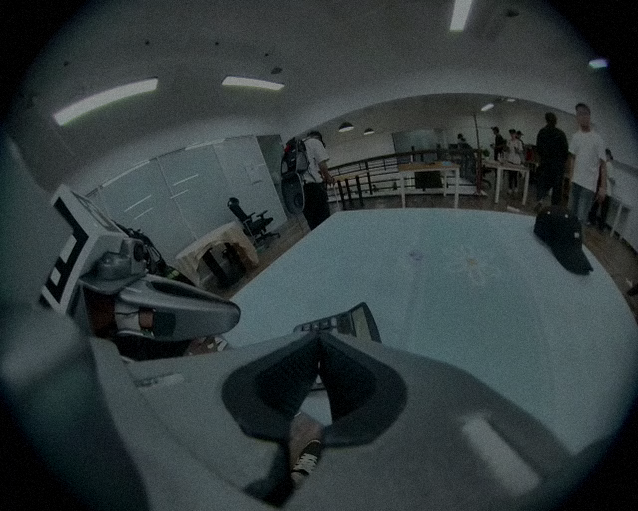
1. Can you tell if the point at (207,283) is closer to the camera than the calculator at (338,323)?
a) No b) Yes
a
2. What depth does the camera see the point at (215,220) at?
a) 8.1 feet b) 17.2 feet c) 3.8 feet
a
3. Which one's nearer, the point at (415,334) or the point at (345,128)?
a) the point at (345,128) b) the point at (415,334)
b
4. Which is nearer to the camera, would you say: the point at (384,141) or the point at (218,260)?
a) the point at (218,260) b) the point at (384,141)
a
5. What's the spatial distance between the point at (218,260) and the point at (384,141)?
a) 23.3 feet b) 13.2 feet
a
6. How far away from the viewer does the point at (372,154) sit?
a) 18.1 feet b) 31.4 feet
a
